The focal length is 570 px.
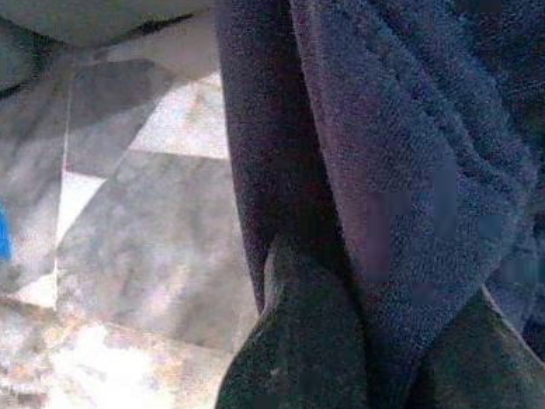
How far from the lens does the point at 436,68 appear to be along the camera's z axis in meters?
0.066

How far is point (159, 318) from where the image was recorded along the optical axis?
92.2 centimetres

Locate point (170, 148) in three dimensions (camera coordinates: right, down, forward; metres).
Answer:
(-0.169, -0.094, 0.980)

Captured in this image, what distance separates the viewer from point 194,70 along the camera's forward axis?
993 millimetres

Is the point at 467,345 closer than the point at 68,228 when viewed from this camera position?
Yes

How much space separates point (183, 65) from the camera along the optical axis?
39.56 inches

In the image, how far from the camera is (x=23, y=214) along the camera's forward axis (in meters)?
1.088

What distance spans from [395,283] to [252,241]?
0.050 metres

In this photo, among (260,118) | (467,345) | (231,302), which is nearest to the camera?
(467,345)

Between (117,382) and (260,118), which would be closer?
(260,118)

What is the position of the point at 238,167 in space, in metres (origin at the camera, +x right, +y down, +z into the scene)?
(-0.006, -0.007, 0.111)

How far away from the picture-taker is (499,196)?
0.066 m

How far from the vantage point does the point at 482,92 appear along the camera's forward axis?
6.8 cm

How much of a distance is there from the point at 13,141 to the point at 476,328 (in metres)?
1.198

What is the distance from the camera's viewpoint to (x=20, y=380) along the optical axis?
3.335ft

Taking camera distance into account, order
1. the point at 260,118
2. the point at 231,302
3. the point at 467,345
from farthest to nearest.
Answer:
the point at 231,302, the point at 260,118, the point at 467,345

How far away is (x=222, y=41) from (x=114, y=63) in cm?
101.9

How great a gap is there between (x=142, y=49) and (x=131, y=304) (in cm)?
45.0

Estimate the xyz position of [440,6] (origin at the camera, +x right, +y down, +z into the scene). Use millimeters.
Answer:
(20, -24, 67)

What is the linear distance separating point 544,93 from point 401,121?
23 mm

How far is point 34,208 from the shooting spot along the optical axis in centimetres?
108.0

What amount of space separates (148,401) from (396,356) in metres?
0.909

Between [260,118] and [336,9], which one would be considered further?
[260,118]
